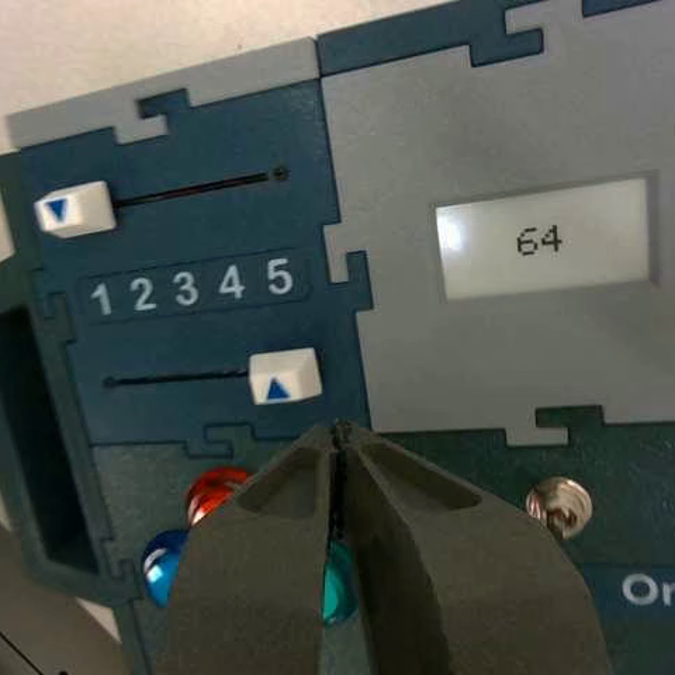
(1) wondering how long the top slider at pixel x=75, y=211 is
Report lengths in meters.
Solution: It measures roughly 0.020 meters.
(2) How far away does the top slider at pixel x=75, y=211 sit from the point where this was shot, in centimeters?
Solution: Looks like 16.6 centimeters.
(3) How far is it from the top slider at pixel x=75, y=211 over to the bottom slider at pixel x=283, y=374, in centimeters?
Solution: About 7.4 centimeters, straight-line.
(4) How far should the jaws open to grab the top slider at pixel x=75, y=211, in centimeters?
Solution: 1.4 centimeters
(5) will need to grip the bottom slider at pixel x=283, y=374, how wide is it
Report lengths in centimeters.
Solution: About 1.9 centimeters, judging by the image.
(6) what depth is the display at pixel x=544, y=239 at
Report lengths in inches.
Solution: Depth: 5.9 inches.
